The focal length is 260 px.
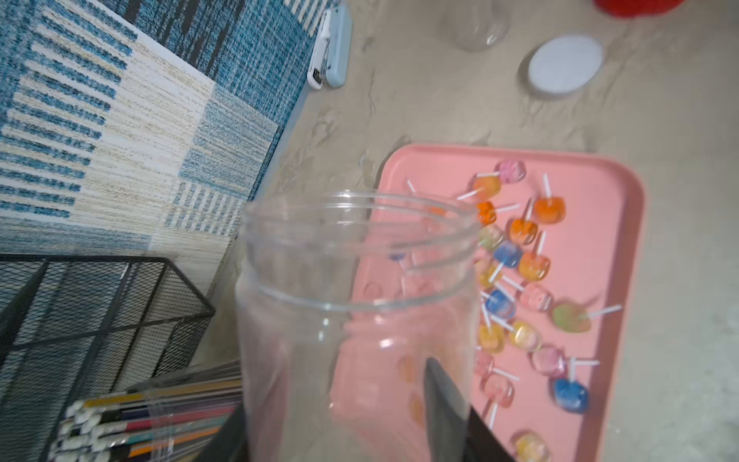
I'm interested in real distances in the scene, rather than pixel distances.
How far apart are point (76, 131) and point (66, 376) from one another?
29.4cm

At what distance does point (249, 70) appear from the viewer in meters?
0.37

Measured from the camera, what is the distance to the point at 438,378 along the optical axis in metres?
0.07

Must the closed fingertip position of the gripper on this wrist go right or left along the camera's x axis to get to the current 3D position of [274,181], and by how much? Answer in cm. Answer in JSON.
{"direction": "left", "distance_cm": 12.9}

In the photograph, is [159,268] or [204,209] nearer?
[159,268]

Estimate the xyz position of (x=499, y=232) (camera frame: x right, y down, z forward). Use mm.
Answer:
(132, 7, 240)

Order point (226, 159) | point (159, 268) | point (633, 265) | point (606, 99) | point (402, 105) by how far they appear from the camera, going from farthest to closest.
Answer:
point (226, 159) > point (159, 268) > point (402, 105) > point (606, 99) > point (633, 265)

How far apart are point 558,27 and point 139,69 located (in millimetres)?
433

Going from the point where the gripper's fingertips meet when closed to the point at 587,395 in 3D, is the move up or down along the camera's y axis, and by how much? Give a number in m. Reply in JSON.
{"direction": "down", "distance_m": 0.072}

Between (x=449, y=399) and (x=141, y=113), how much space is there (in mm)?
391

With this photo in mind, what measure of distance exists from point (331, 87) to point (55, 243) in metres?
0.37

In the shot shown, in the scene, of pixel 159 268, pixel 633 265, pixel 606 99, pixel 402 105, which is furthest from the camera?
pixel 159 268

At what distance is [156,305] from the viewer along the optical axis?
0.35 meters

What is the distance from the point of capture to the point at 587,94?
9.00 inches

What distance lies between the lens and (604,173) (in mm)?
213

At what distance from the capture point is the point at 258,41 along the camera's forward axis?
1.190ft

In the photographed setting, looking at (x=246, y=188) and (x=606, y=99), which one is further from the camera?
(x=246, y=188)

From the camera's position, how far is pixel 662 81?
0.678 feet

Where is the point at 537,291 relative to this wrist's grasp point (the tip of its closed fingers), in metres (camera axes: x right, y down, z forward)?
(0.153, 0.003, 0.124)

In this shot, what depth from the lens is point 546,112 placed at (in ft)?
0.79

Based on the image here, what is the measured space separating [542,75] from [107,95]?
0.43 metres

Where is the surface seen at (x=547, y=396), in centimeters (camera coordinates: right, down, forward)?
(15.3, 12.9, 20.6)

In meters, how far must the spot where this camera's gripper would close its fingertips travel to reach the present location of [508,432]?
0.21

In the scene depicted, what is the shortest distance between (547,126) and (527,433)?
0.815ft

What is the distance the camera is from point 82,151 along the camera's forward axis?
272mm

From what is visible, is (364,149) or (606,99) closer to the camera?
(606,99)

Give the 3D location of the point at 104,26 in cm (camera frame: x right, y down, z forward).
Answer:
(-24.6, -18.0, 25.1)
